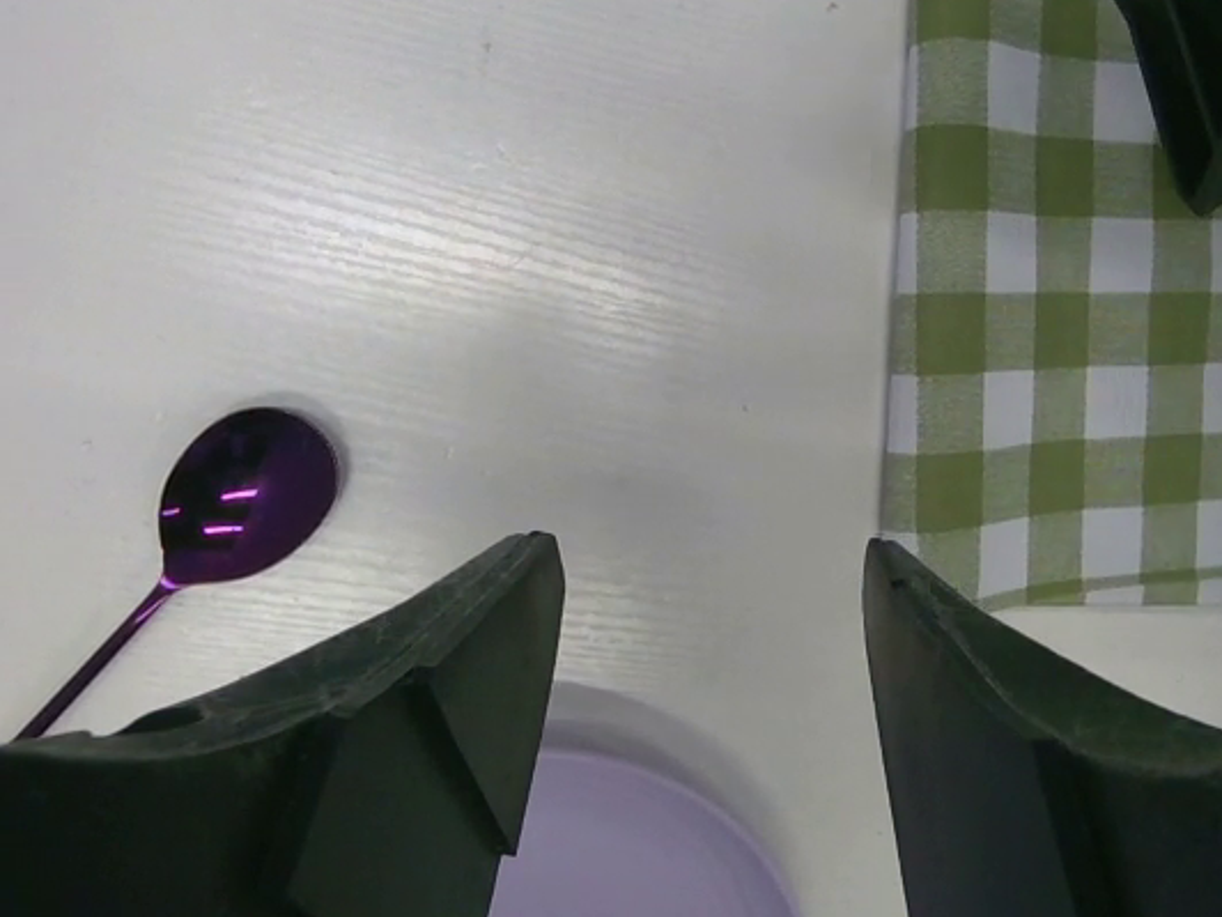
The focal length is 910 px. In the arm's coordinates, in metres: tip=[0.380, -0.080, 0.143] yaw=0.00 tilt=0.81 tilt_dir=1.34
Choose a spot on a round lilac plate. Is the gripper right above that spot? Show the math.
Round lilac plate: at (660, 904)
Going straight down, the gripper lands at: (614, 460)
Error right in the image: about 0.013 m
Error up in the image: about -0.149 m
Image right, in the arm's axes = (cos(yaw), sin(yaw)) = (cos(0.00), sin(0.00)) = (1.000, 0.000)
Image up, in the arm's axes = (-sin(yaw), cos(yaw)) = (0.000, 1.000)
Move = error right * image right + error up * image up = 0.013 * (1.000, 0.000) + (-0.149) * (0.000, 1.000) = (0.013, -0.149) m
New position = tip + move = (0.380, -0.080) + (0.013, -0.149) = (0.393, -0.229) m
Distance to move = sqrt(0.013^2 + (-0.149)^2) = 0.150 m
Lined up (within 0.02 m)? 0.150 >= 0.02, so no
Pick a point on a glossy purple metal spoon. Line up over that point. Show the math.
Glossy purple metal spoon: at (246, 495)
Going straight down, the gripper lands at: (614, 460)
Error right in the image: about -0.099 m
Error up in the image: about -0.005 m
Image right, in the arm's axes = (cos(yaw), sin(yaw)) = (cos(0.00), sin(0.00)) = (1.000, 0.000)
Image up, in the arm's axes = (-sin(yaw), cos(yaw)) = (0.000, 1.000)
Move = error right * image right + error up * image up = -0.099 * (1.000, 0.000) + (-0.005) * (0.000, 1.000) = (-0.099, -0.005) m
New position = tip + move = (0.380, -0.080) + (-0.099, -0.005) = (0.281, -0.085) m
Distance to move = sqrt((-0.099)^2 + (-0.005)^2) = 0.099 m
Lined up before the move (within 0.02 m)? 0.099 >= 0.02, so no
